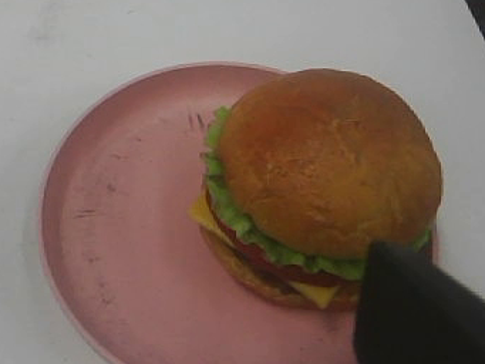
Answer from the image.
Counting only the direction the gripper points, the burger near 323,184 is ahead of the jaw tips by seventeen centimetres.
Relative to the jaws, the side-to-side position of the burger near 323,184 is eight centimetres right.
